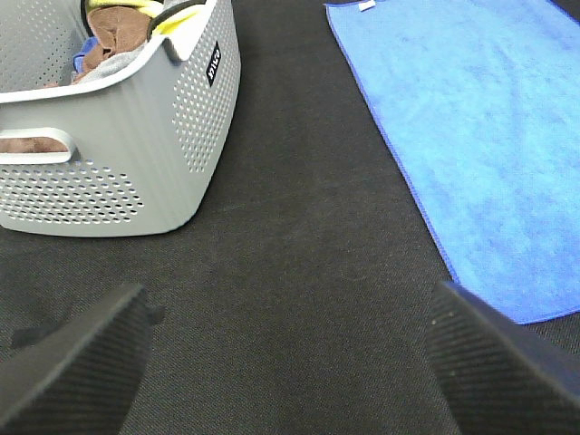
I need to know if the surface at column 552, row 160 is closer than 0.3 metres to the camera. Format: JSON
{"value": false}
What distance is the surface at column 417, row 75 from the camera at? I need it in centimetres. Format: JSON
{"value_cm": 59.3}
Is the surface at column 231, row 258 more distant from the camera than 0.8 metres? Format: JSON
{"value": false}
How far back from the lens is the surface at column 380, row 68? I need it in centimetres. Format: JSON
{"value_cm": 61.3}
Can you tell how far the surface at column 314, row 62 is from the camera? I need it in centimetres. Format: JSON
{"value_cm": 63.8}
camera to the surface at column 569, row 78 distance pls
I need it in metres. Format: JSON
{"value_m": 0.559}
